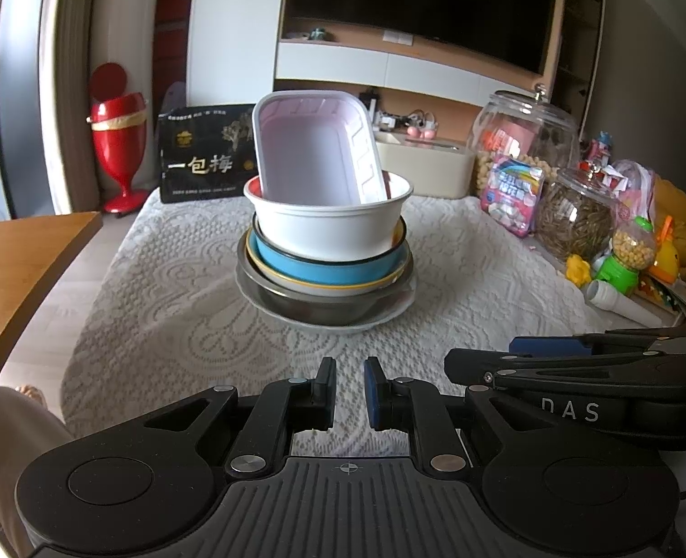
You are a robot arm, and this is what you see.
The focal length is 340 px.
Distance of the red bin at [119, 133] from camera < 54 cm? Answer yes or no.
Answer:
no
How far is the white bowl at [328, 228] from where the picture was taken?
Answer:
~25.2 cm
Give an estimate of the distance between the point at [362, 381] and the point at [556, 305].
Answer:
~30.2 cm
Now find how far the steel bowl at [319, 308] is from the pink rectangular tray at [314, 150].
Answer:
~16.4 cm
